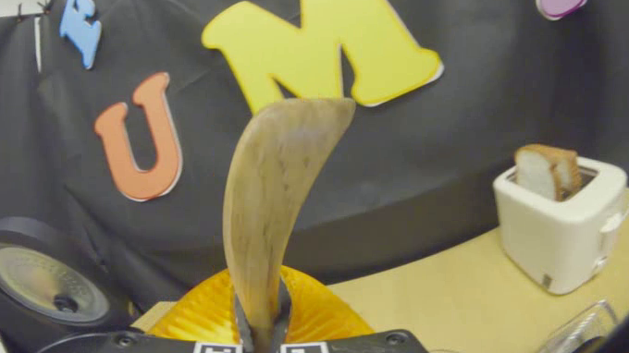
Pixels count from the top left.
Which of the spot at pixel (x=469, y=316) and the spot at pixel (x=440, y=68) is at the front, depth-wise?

the spot at pixel (x=469, y=316)

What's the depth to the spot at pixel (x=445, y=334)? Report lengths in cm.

33.3 cm

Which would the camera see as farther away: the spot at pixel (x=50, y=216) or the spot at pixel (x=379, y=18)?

the spot at pixel (x=50, y=216)

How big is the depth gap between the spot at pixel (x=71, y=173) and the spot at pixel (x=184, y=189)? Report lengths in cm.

11.3 cm

